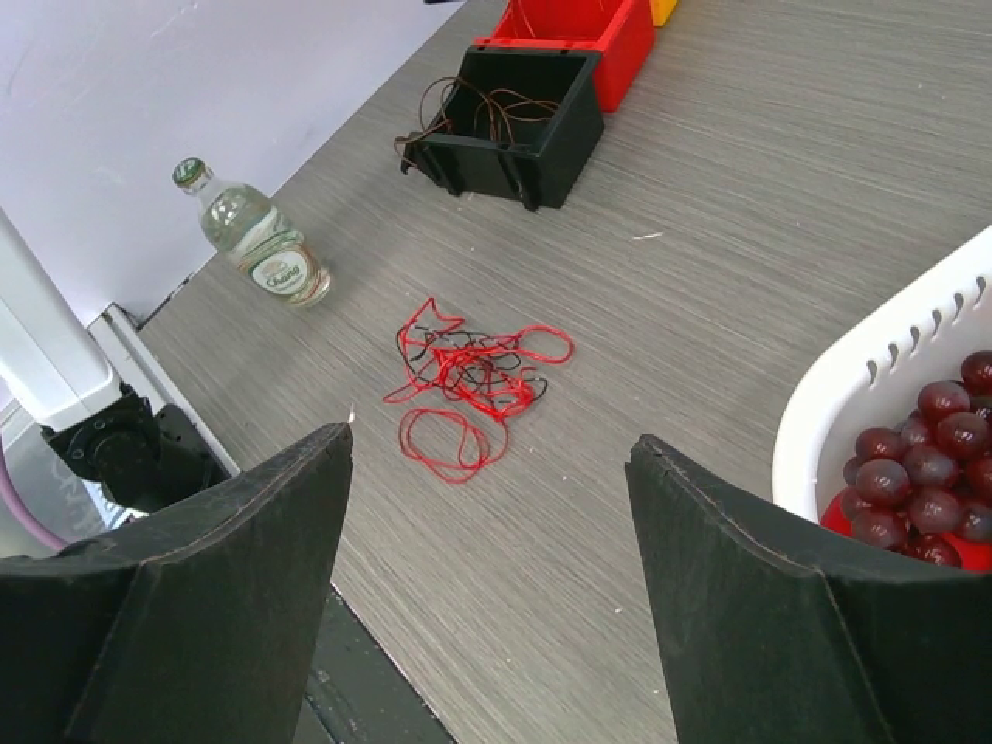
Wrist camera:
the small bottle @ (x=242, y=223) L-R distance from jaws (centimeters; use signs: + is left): 21.5
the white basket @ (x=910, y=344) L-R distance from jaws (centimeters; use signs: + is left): -17.9
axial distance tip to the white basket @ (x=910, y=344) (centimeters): 9.3
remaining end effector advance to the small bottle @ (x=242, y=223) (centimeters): 34.1
